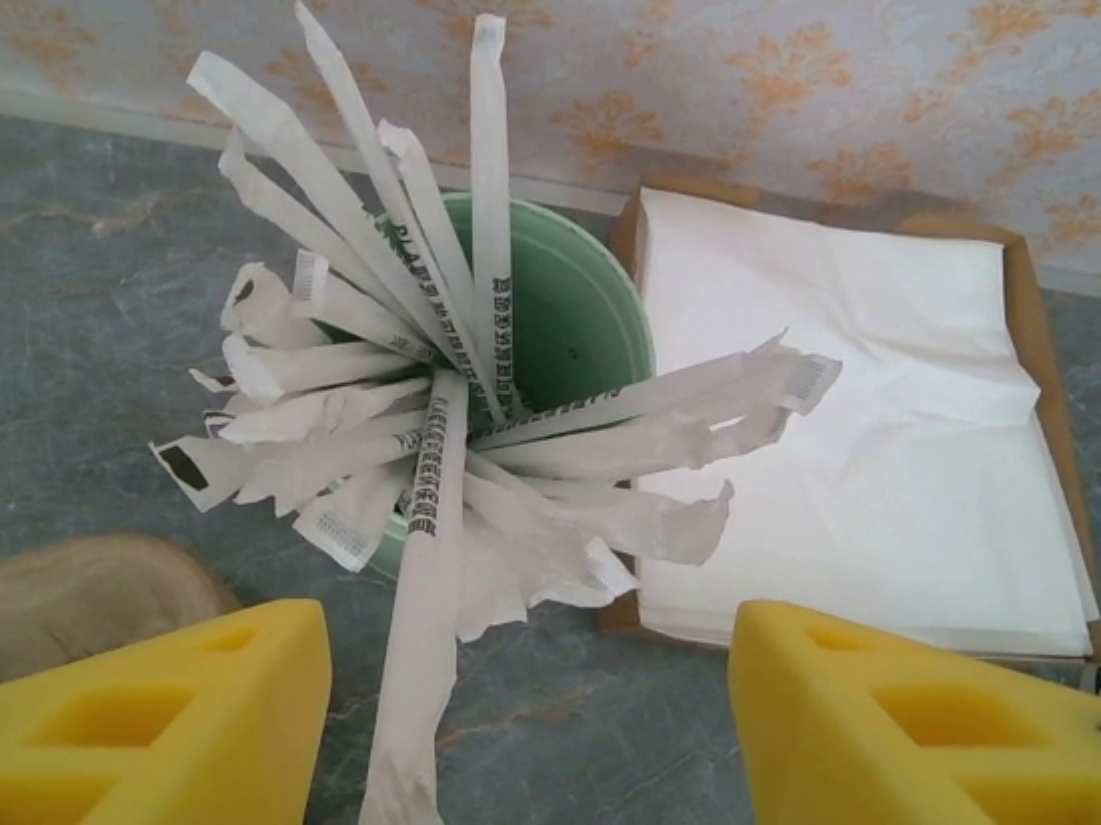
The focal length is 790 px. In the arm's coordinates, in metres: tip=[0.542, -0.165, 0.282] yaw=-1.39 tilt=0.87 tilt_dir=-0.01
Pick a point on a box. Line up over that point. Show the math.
Box: pixel (1023, 305)
Going straight down, the gripper lands at: (470, 650)
Offset right in the image ≈ 0.300 m
Offset up in the image ≈ 0.168 m
Image right, in the arm's axes = (cos(yaw), sin(yaw)) = (cos(-1.39), sin(-1.39)) = (0.180, -0.984)
Image up, in the arm's axes = (-sin(yaw), cos(yaw)) = (0.984, 0.180)
Move = offset right × image right + offset up × image up = 0.300 × (0.180, -0.984) + 0.168 × (0.984, 0.180) = (0.219, -0.265) m
Goal = tip + move = (0.542, -0.165) + (0.219, -0.265) = (0.761, -0.430) m
Length of the move = √(0.219² + (-0.265)²) = 0.344 m
Already lined up (within 0.02 m)? 0.344 ≥ 0.02, so no
